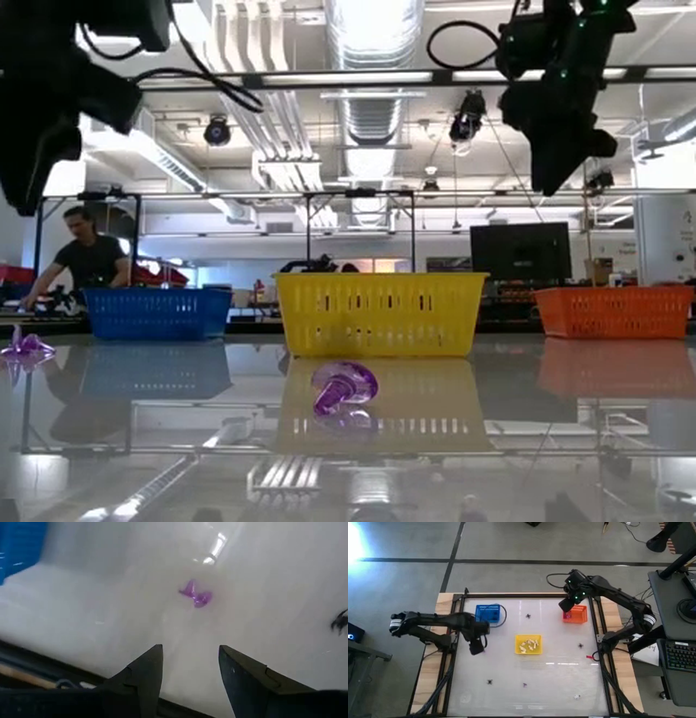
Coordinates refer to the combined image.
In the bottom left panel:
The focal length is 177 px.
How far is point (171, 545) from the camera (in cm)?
19.0
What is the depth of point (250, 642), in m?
0.233
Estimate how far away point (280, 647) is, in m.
0.236
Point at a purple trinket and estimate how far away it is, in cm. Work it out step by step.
Pixel: (196, 594)
Edges: (187, 584), (206, 603)
Size in pixels = sqrt((206 - 187)**2 + (603 - 584)**2) = 27 px
Real size ~ 3.3 cm
Distance from the camera = focal length * real size / size in pixels = 177 * 3.3 / 27 = 21.6 cm
